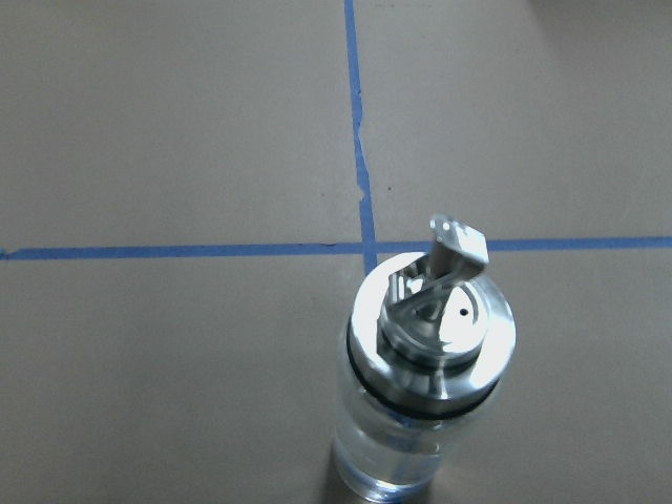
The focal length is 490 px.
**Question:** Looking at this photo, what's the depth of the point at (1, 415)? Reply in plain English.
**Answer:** Along the camera's viewing axis, the point at (1, 415) is 11.4 inches out.

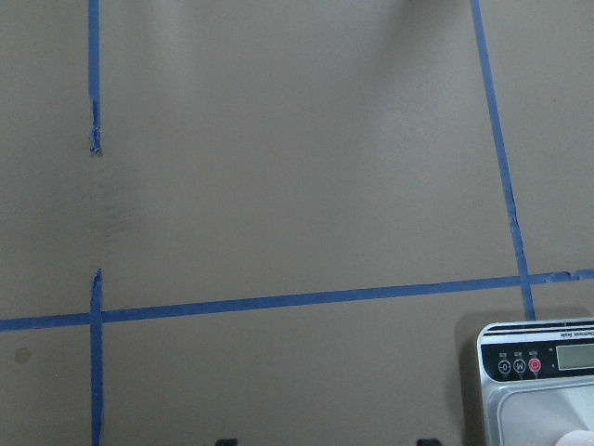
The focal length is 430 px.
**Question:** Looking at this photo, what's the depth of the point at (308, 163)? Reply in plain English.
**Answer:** Along the camera's viewing axis, the point at (308, 163) is 16.6 inches out.

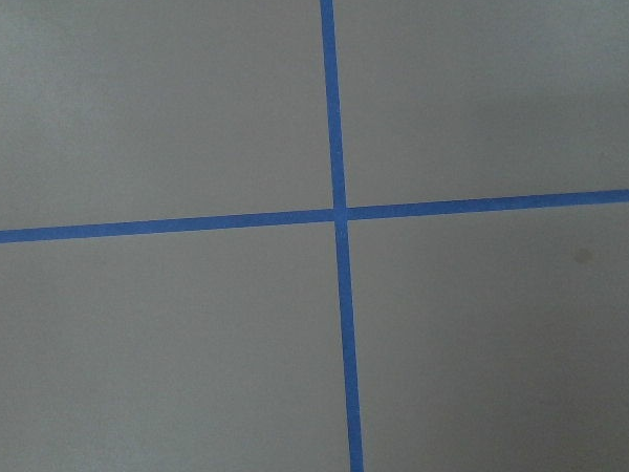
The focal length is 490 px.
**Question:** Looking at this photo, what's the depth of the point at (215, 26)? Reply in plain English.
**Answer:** Along the camera's viewing axis, the point at (215, 26) is 15.3 inches out.

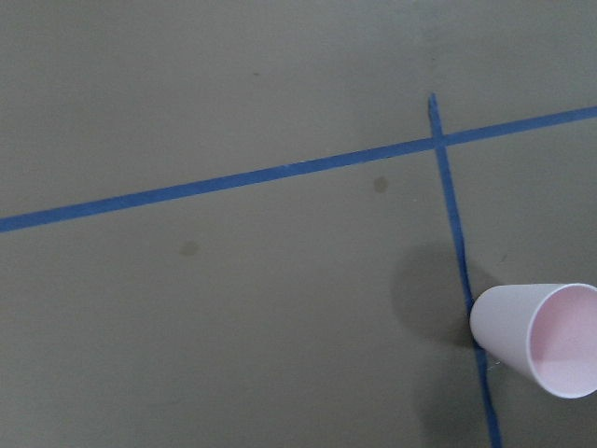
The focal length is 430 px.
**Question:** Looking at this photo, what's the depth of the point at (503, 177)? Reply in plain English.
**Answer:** Along the camera's viewing axis, the point at (503, 177) is 12.7 inches out.

